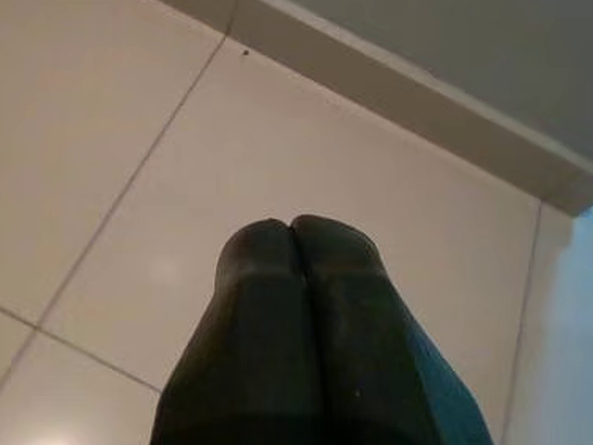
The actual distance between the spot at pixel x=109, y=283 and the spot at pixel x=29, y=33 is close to 14.3 in.
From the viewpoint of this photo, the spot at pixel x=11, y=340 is 26.5 in away.
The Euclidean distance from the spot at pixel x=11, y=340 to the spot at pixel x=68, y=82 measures 13.6 in.
